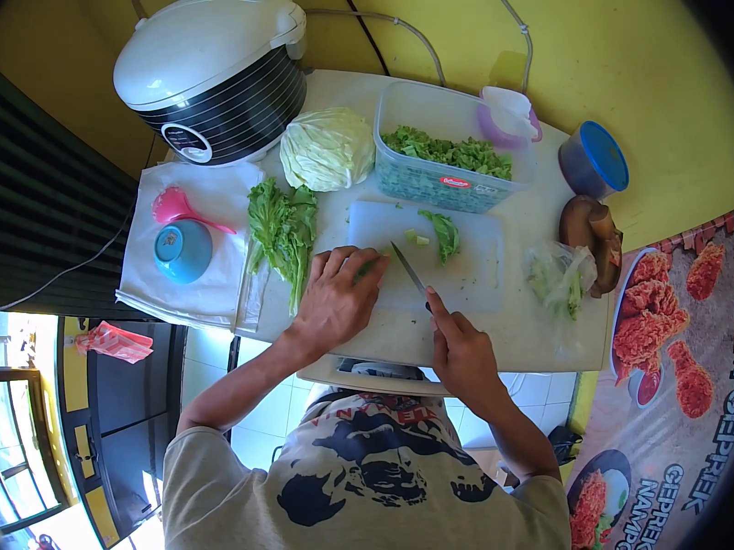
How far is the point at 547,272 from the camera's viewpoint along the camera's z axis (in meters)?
0.378

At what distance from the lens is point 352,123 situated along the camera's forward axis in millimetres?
345

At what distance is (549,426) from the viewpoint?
1410mm

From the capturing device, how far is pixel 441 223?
0.399 meters

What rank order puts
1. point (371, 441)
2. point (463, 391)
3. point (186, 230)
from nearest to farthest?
point (371, 441) < point (463, 391) < point (186, 230)

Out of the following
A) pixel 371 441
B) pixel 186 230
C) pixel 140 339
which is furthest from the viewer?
pixel 140 339

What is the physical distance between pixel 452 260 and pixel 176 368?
4.701 feet

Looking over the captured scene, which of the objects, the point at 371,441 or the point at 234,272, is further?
the point at 234,272

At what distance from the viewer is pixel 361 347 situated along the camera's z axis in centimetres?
39.0

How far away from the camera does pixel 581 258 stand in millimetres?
327

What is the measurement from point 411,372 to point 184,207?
48.7cm

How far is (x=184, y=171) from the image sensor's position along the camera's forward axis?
0.389 meters

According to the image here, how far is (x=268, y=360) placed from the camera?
0.322 meters

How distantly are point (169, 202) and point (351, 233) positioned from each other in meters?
0.308

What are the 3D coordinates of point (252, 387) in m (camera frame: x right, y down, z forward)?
(-0.143, 0.144, 0.316)

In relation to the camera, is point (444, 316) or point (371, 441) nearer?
point (371, 441)

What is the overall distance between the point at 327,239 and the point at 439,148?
0.697 feet

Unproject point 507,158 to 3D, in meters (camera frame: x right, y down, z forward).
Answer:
(0.212, -0.170, 0.356)

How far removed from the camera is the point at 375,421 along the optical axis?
1.013 feet

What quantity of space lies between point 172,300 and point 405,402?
1.271ft

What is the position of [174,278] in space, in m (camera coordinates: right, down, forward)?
(-0.301, 0.007, 0.370)

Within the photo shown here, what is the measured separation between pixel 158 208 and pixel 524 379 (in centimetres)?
181.3

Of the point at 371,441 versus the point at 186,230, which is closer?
the point at 371,441
